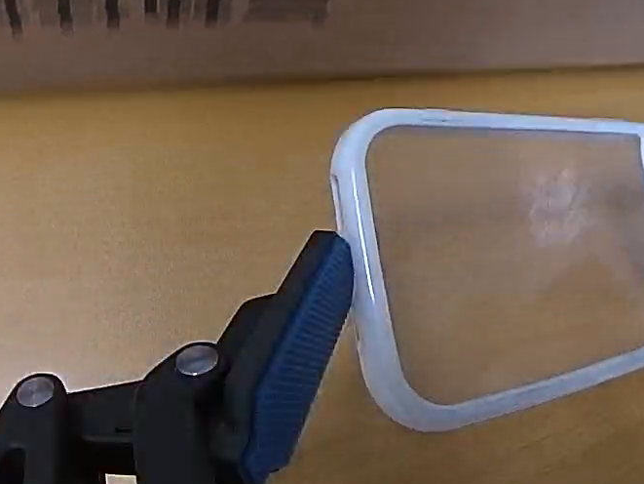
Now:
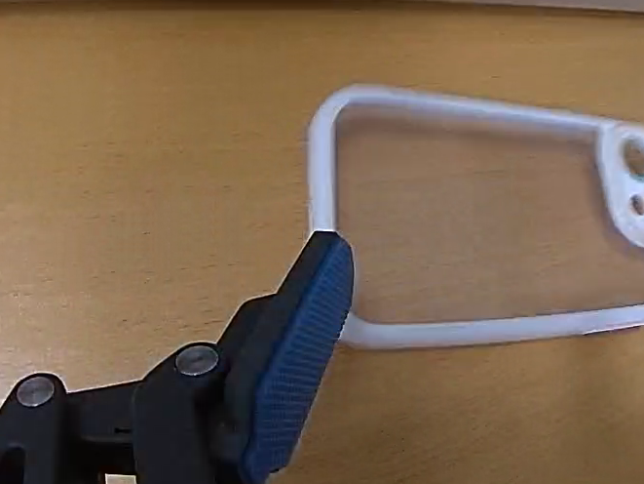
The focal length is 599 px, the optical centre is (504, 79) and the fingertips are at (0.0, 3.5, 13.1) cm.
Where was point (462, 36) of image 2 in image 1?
[476, 100]
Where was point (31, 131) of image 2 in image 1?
[56, 212]
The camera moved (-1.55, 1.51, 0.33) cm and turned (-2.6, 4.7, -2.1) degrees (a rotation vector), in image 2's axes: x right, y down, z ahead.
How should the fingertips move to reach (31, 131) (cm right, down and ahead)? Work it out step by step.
Match in image 1: (56, 212)
Lens distortion: too large to triangulate
Depth by eye ≈ 13.0 cm
Right of the camera ≈ -13.4 cm
Down from the camera ≈ 1.5 cm
Offset = (right, down, depth) - fingertips = (-13.4, 1.5, 13.0) - (0.0, 3.5, 13.1) = (-13.4, -2.0, -0.1) cm
Would the fingertips close on that exact spot? no
